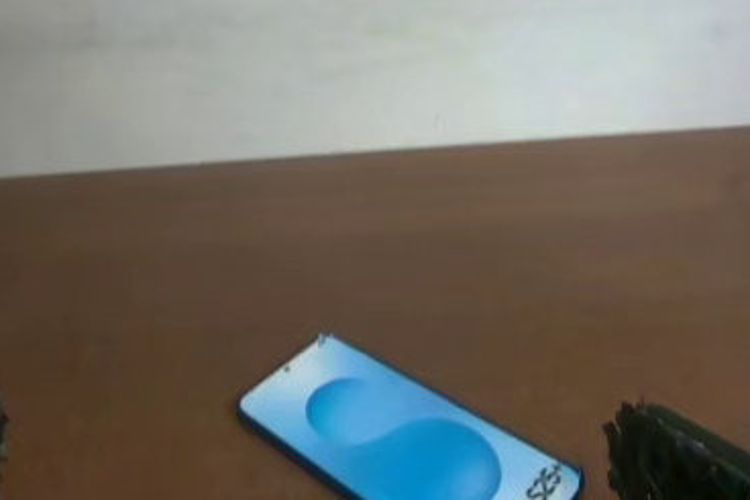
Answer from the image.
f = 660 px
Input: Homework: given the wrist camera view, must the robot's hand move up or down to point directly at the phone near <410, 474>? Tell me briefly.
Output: Needs to go down.
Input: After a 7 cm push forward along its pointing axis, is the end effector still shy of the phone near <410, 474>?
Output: Yes.
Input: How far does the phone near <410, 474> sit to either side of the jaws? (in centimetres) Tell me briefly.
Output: Something like 4.2 cm right.
